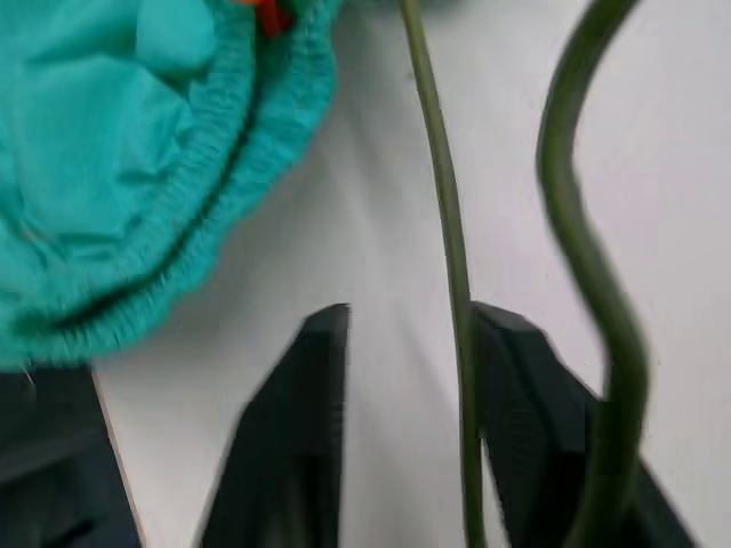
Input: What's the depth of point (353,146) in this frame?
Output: 16.7 cm or so.
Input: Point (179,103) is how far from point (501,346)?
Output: 10.0 cm
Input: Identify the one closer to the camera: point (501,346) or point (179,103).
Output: Pretty sure it's point (501,346).
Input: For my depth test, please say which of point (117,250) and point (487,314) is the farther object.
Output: point (117,250)
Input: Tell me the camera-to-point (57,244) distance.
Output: I'd estimate 11.3 cm.
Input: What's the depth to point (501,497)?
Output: Depth: 7.6 cm.
